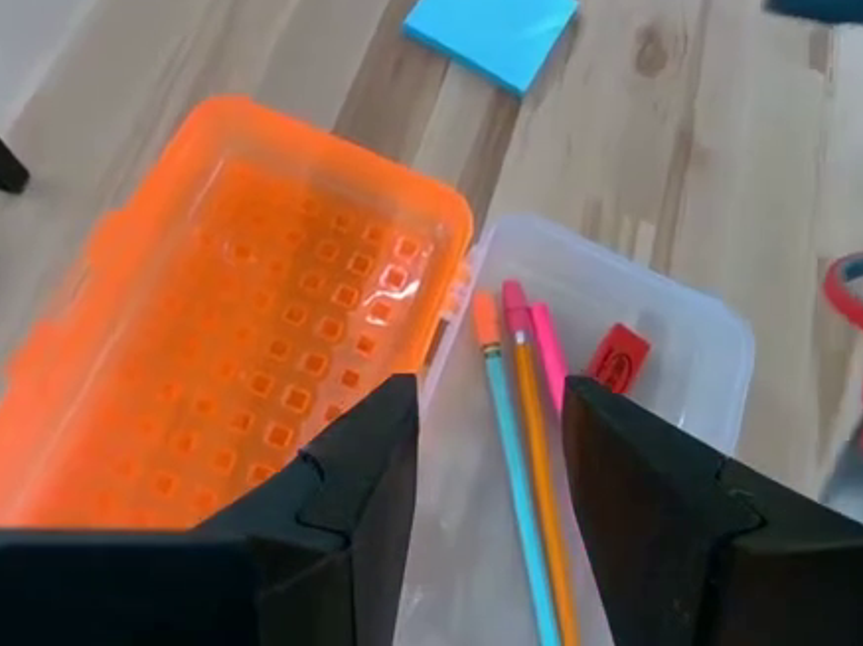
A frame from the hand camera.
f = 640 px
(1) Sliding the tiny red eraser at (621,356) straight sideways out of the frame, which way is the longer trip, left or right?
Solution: left
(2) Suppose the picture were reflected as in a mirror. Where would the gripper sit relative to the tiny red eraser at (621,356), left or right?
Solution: right
